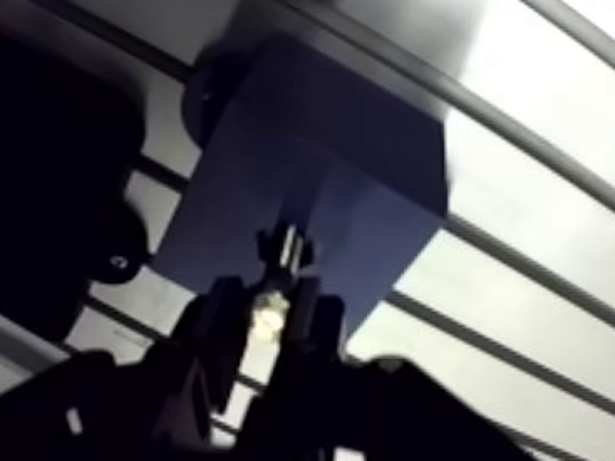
The distance of the surface at 403,180 from the surface at 346,72 is about 6.0cm.
In this image, the depth of the surface at 421,346 is roughly 31.6cm.
The offset in depth of the surface at 168,161 relative to the surface at 258,255 is 7.3cm.
The camera is separated from the surface at 382,161 by 19.8cm.
